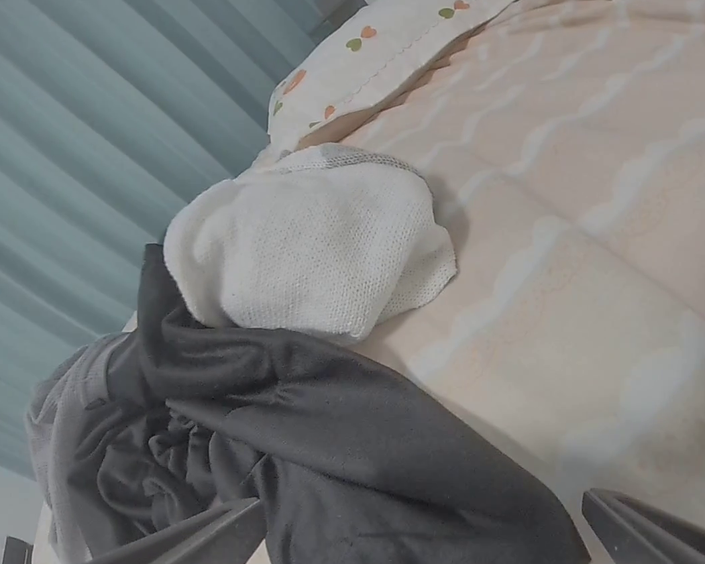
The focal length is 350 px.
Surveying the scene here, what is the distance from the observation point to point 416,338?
6.61 inches

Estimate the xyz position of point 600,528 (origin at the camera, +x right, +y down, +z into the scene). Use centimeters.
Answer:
(6.4, 6.4, 6.2)

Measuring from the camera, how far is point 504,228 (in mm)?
168

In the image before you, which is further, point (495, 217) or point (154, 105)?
point (154, 105)

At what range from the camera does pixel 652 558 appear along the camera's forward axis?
39 mm

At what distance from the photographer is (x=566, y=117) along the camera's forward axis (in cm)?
19.0

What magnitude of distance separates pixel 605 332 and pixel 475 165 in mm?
150

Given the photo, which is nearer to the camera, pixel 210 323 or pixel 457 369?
pixel 457 369

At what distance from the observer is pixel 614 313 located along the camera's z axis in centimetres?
10.4

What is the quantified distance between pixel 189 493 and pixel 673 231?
0.297 meters

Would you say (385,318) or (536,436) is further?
(385,318)

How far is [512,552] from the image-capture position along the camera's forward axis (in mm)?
74

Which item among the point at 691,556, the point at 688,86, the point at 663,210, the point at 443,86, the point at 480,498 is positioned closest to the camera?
the point at 691,556

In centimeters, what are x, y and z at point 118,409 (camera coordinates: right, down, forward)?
(-19.4, 9.6, 24.8)

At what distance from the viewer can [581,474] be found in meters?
0.081

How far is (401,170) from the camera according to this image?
19.4cm

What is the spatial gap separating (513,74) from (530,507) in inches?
13.37

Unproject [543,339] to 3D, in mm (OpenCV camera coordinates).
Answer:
(73, 21, 119)

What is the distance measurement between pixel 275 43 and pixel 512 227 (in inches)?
54.35

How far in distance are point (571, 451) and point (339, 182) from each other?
163 millimetres

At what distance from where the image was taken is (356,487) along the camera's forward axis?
11.5 centimetres

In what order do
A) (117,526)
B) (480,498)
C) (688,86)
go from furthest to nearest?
1. (117,526)
2. (688,86)
3. (480,498)

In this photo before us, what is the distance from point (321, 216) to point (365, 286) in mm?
41
